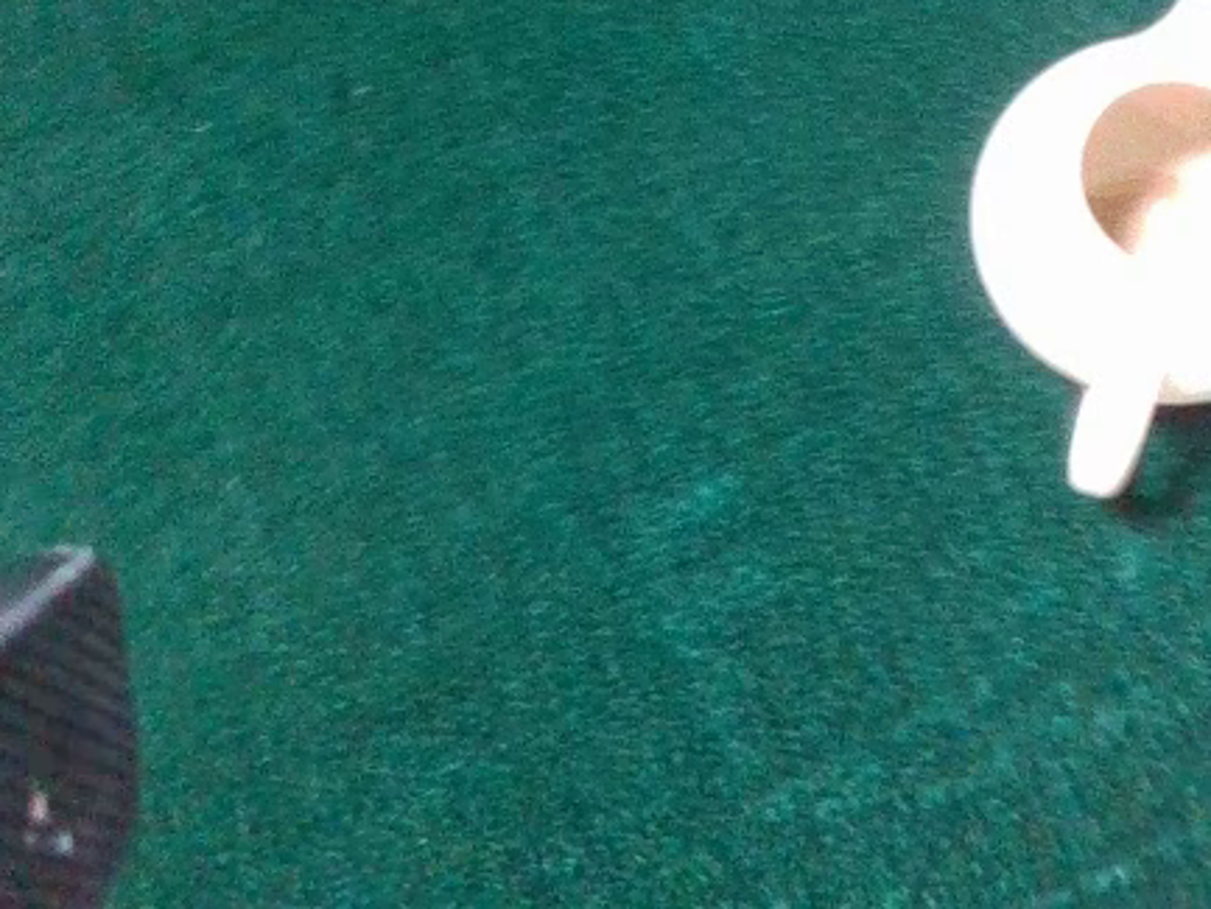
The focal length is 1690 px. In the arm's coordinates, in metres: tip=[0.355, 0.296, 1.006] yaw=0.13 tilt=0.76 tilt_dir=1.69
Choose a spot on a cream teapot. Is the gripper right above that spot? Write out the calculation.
Cream teapot: pixel (1164, 230)
Spot straight below the gripper: (767, 807)
Gap right in the picture ≈ 0.104 m
Gap up in the picture ≈ 0.139 m
Picture right, in the arm's axes = (cos(yaw), sin(yaw)) = (cos(0.13), sin(0.13)) = (0.992, 0.130)
Picture up, in the arm's axes = (-sin(yaw), cos(yaw)) = (-0.130, 0.992)
Move = gap right · picture right + gap up · picture up = 0.104 · (0.992, 0.130) + 0.139 · (-0.130, 0.992) = (0.085, 0.151) m
Goal = tip + move = (0.355, 0.296) + (0.085, 0.151) = (0.440, 0.447) m
Length of the move = √(0.085² + 0.151²) = 0.173 m
Lined up (within 0.02 m)? 0.173 ≥ 0.02, so no
